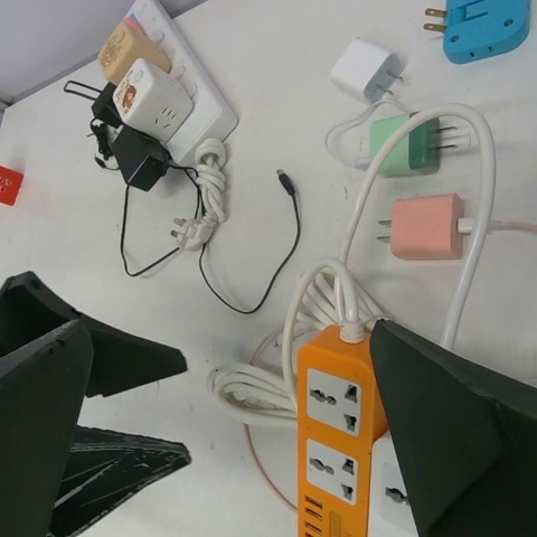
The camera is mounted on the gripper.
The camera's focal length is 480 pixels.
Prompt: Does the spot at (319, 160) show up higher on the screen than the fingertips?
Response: Yes.

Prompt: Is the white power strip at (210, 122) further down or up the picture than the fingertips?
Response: Up.

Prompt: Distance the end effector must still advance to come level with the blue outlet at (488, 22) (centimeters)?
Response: 27.4 centimeters.

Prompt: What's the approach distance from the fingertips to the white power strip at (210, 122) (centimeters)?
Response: 35.0 centimeters.

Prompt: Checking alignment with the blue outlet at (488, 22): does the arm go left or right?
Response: Right.

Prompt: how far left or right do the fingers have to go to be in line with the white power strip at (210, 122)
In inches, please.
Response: Left: 0.9 inches.

